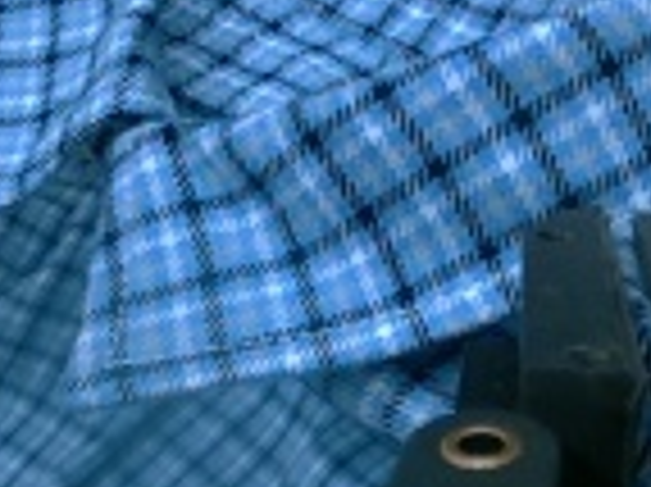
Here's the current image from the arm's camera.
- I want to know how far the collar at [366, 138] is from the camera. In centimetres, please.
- 12.2 centimetres
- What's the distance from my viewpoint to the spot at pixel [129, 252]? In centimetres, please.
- 13.1 centimetres
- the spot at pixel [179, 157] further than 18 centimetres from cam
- Nope
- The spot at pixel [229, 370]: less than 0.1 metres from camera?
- Nope
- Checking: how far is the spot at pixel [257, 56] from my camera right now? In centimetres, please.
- 16.8 centimetres
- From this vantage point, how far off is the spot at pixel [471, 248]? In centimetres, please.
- 11.7 centimetres
